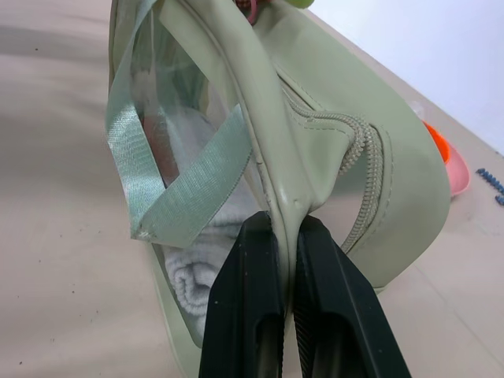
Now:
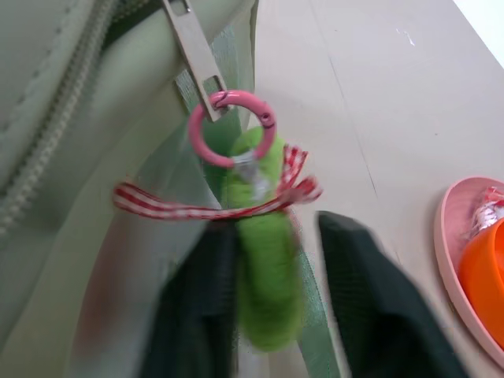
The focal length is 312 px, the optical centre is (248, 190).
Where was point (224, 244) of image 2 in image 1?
on the gripper
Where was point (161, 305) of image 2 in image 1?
on the gripper
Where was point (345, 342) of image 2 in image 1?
on the gripper
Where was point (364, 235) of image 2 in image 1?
on the gripper
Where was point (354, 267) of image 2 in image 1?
on the gripper
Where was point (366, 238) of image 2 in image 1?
on the gripper
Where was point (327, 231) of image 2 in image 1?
on the gripper
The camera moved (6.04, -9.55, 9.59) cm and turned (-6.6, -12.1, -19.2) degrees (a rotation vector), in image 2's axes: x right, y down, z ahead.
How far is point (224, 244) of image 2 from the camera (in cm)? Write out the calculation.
In image 1: it moves with the camera, so can't triangulate
Depth ≈ 7.6 cm
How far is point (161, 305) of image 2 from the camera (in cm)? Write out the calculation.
In image 1: it moves with the camera, so can't triangulate
Depth ≈ 6.4 cm
